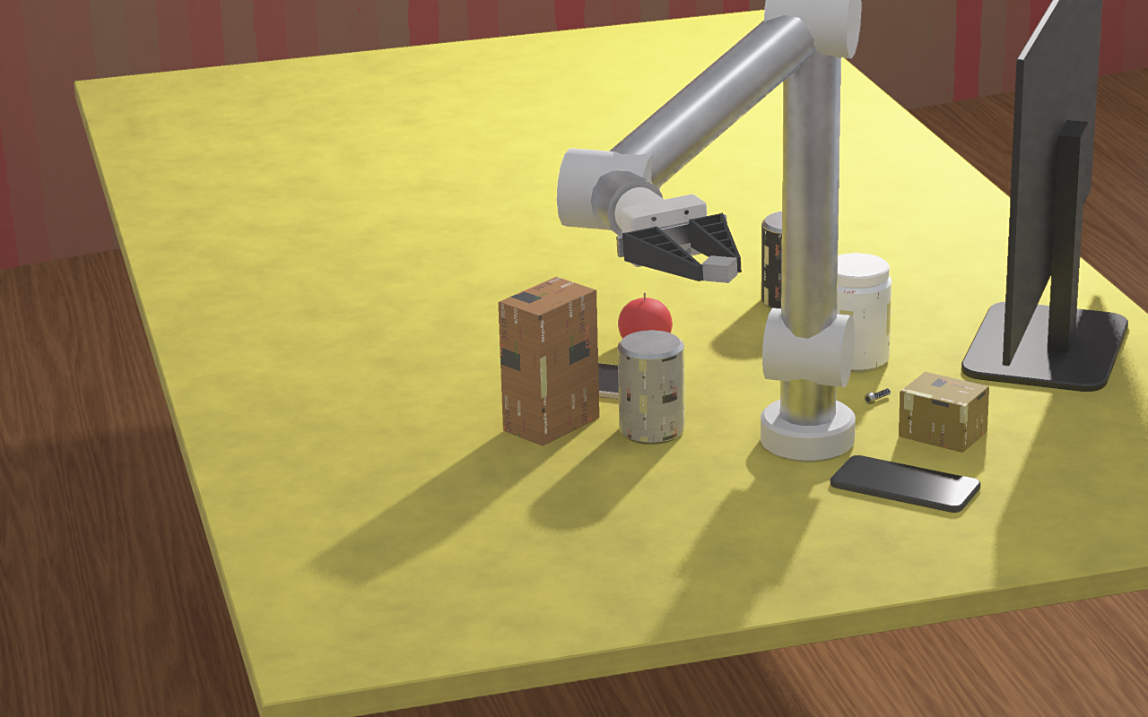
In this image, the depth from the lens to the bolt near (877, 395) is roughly 303 centimeters.
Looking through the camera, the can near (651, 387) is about 292 centimeters away.
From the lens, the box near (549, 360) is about 292 centimeters away.
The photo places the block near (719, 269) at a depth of 242 centimeters.
